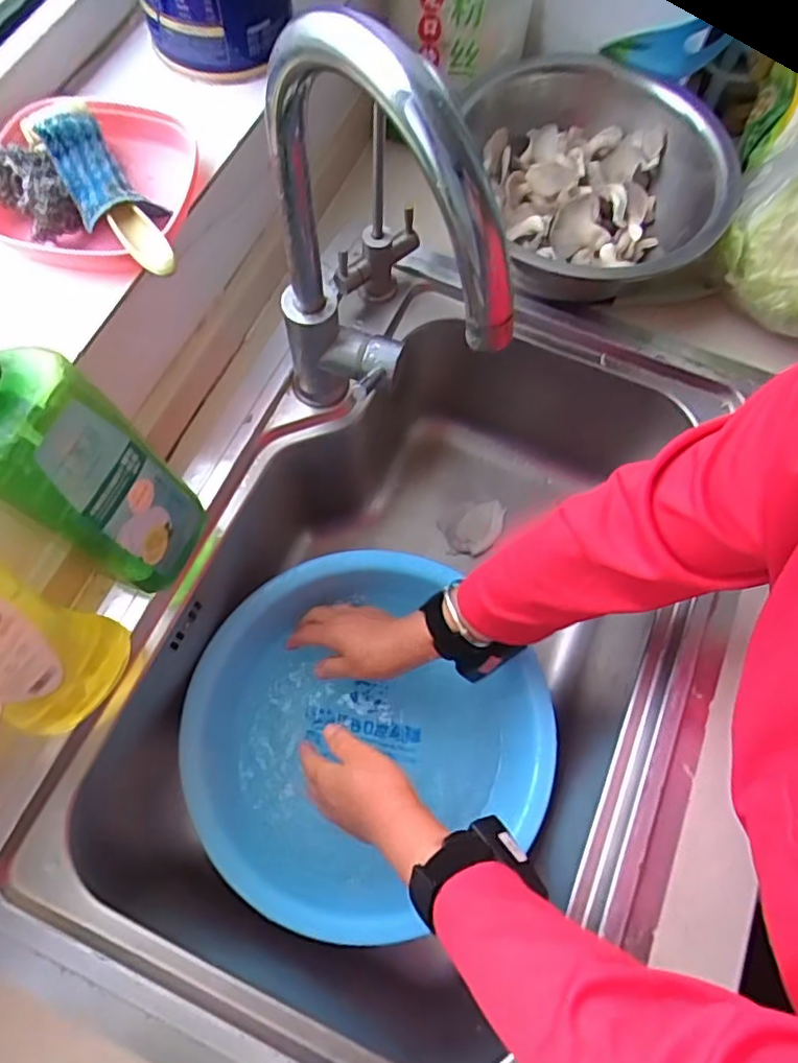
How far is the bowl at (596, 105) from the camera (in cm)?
61.1
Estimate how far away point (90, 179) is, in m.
0.425
